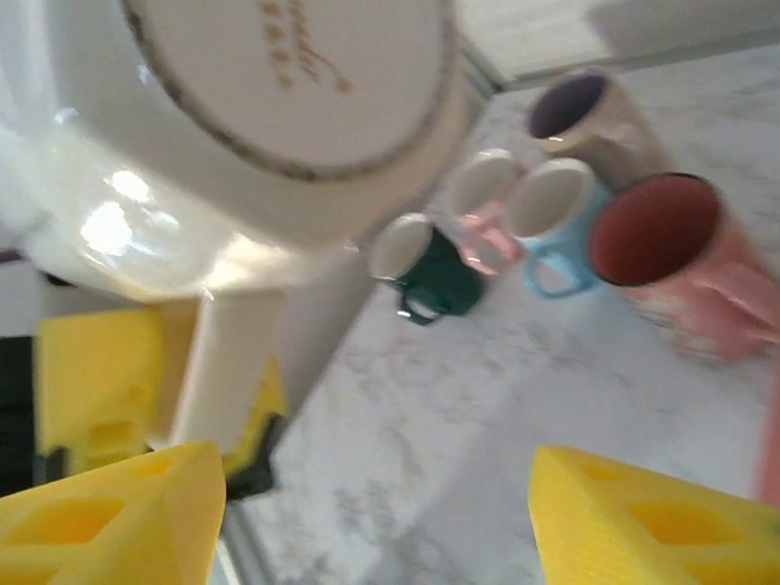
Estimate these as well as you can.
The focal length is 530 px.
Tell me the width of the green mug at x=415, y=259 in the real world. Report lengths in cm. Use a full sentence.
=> The green mug at x=415, y=259 is approximately 7.4 centimeters in width.
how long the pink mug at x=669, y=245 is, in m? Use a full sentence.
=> The longest visible dimension of the pink mug at x=669, y=245 is 0.137 meters.
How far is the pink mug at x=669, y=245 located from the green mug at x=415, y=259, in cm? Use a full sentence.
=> Taking depth into account, the pink mug at x=669, y=245 and the green mug at x=415, y=259 are 22.9 centimeters apart.
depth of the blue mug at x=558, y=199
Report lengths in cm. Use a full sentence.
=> Seen from the camera, the blue mug at x=558, y=199 lies at a depth of 45.9 centimeters.
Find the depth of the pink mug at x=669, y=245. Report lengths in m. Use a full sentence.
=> The pink mug at x=669, y=245 has a depth from the camera of 0.382 meters.
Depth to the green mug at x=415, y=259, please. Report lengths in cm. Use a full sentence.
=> Relative to the camera, the green mug at x=415, y=259 sits at a depth of 53.3 centimeters.
